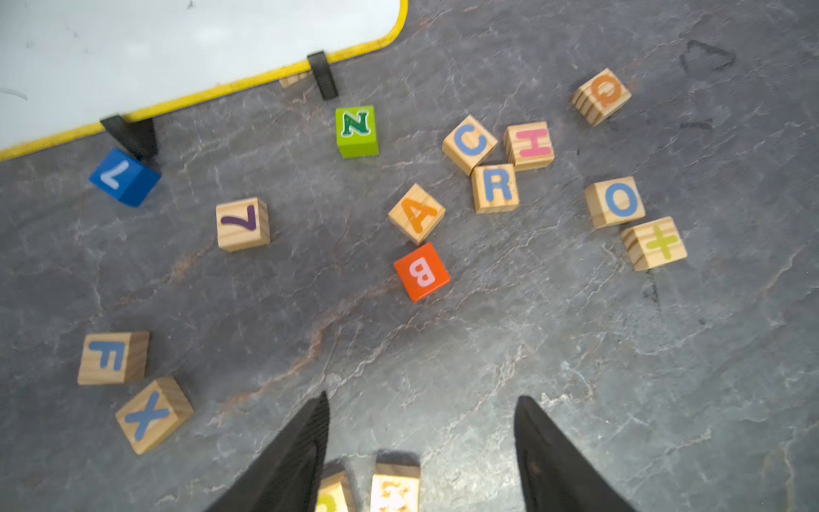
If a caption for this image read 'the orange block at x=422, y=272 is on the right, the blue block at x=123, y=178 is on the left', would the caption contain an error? no
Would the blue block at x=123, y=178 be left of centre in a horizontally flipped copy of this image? no
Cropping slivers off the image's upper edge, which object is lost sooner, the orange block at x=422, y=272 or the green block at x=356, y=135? the green block
